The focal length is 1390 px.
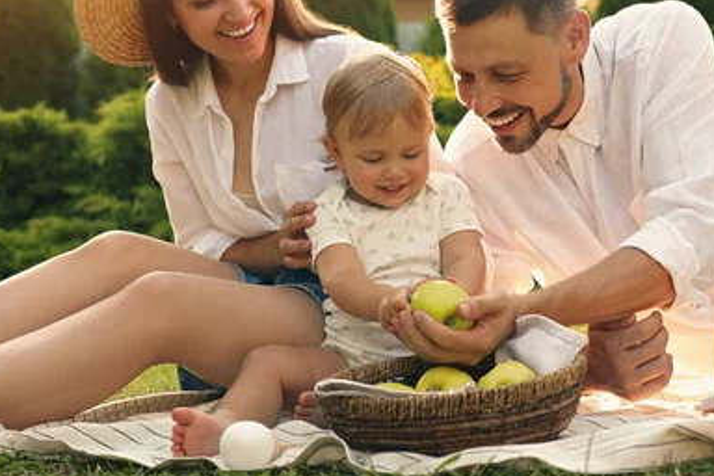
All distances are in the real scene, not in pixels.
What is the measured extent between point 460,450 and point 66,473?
34.9 inches

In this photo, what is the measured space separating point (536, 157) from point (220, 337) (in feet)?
3.23

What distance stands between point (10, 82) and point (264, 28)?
9.94 meters

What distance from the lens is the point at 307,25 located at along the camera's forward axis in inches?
156

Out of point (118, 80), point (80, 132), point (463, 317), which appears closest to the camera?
point (463, 317)

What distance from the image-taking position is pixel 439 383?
3060mm

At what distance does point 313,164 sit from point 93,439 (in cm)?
100

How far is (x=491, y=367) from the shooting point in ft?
10.6

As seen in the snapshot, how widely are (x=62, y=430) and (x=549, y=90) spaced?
142cm

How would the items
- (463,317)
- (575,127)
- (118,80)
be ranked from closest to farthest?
(463,317) → (575,127) → (118,80)

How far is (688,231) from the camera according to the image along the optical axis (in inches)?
128

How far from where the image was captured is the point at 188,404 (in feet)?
12.9

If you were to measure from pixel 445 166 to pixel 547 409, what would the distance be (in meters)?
1.03

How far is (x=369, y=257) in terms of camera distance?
3.45 metres

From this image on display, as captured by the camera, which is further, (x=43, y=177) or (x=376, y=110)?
(x=43, y=177)

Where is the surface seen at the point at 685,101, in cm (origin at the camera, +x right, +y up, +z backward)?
(82, 34, -345)

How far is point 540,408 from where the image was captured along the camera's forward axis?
290 centimetres

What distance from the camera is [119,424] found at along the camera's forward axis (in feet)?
11.3

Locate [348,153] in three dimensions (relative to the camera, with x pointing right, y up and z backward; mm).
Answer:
(-20, 208, -3404)

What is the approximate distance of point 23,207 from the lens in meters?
11.0

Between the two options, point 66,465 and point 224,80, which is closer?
point 66,465

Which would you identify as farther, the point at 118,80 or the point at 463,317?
the point at 118,80

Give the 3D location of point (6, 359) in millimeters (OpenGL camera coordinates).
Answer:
(-837, -291, -3346)
